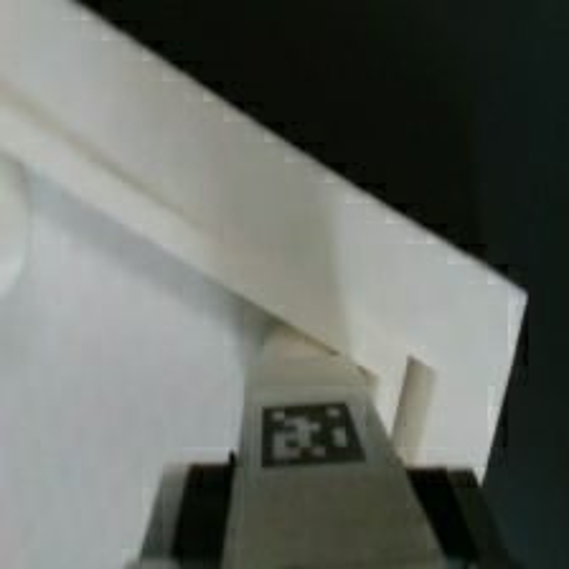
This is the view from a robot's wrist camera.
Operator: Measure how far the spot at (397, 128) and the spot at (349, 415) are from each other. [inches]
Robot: 3 in
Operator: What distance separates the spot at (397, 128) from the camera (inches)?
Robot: 5 in
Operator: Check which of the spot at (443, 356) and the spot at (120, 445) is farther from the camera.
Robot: the spot at (120, 445)
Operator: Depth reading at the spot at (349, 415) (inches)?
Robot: 3 in
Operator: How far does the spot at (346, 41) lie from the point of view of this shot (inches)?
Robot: 5 in
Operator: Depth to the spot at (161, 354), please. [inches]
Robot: 6 in
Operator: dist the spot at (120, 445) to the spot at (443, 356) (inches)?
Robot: 5 in
